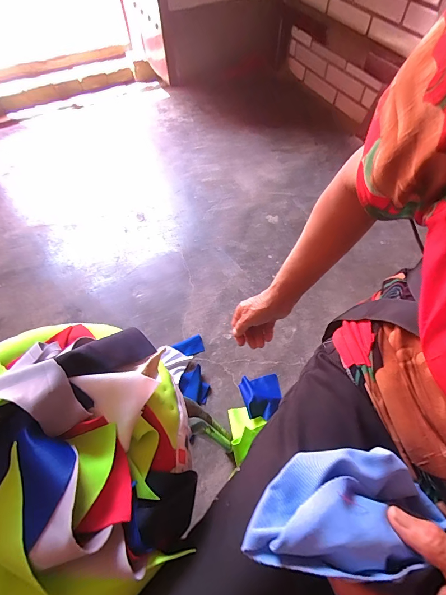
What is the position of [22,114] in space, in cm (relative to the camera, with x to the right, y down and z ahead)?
(-104.7, -95.4, 167.5)

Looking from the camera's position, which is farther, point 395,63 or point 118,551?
point 395,63

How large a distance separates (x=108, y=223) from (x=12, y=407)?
101.6 centimetres

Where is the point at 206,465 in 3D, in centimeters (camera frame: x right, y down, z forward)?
(-3.6, 36.5, 69.7)

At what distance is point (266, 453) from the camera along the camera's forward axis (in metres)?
0.32

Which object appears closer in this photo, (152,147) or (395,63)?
(395,63)

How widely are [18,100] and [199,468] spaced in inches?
78.62

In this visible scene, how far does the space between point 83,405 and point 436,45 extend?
0.35 m

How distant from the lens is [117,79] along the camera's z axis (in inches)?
80.52

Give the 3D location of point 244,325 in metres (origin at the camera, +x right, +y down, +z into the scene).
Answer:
(0.036, 0.048, 0.542)

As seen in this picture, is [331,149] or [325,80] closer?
[331,149]

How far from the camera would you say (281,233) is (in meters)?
1.08

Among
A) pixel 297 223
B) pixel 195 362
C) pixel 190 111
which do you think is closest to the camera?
pixel 195 362

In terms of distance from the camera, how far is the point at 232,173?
1.32 metres

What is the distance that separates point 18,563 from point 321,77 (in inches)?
76.54

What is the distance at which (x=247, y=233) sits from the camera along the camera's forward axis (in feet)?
3.59

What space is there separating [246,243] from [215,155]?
1.926 ft

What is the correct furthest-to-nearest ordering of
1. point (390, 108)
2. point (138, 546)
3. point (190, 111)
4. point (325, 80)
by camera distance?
1. point (190, 111)
2. point (325, 80)
3. point (138, 546)
4. point (390, 108)

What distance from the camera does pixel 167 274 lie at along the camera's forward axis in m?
1.01

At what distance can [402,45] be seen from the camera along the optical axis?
117.6 centimetres

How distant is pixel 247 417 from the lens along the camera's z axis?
29.03 inches

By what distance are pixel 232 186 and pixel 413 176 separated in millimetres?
1108

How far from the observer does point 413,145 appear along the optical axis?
20.6 centimetres
